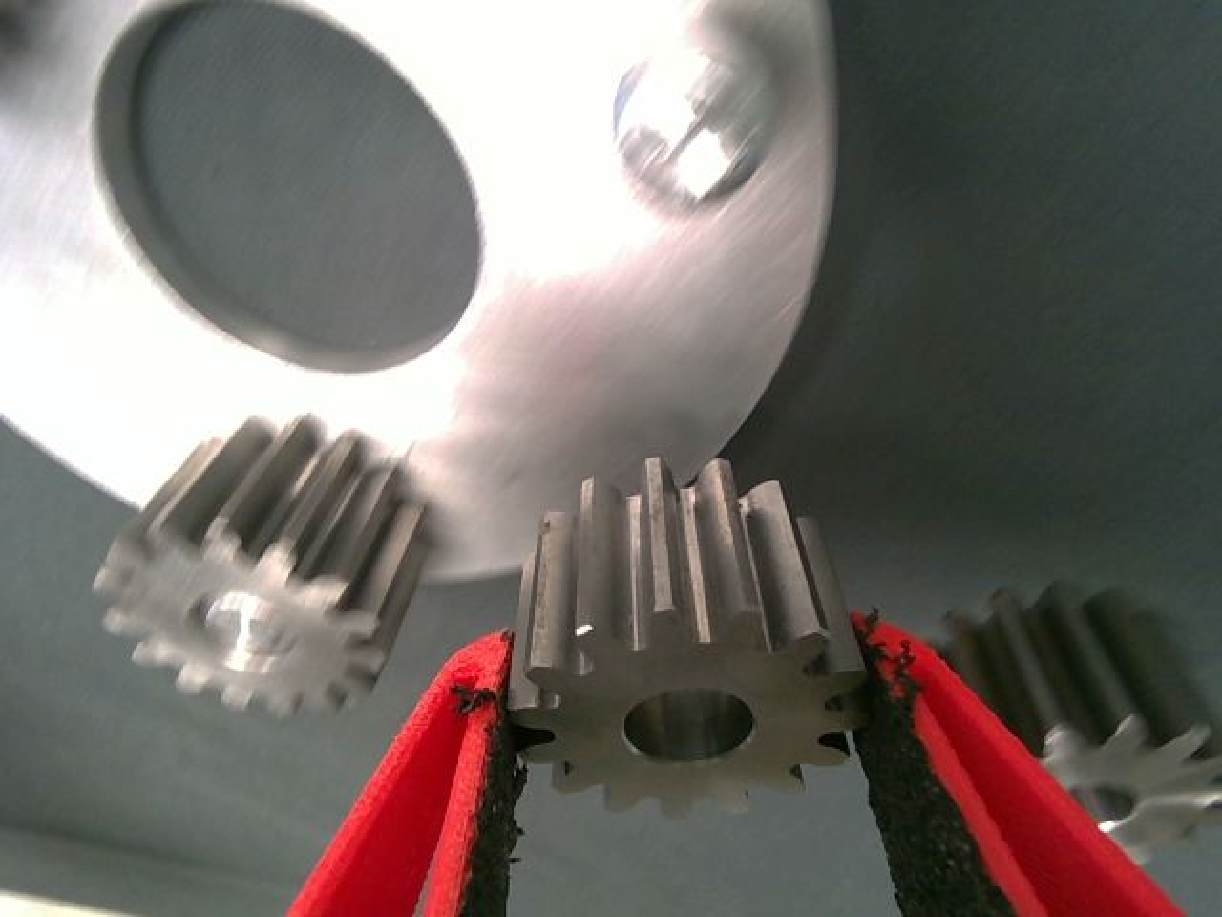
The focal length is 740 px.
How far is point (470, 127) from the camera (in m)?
0.089
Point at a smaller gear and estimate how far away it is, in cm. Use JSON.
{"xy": [264, 574], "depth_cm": 10.1}
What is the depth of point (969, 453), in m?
0.121
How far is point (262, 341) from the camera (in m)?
0.114
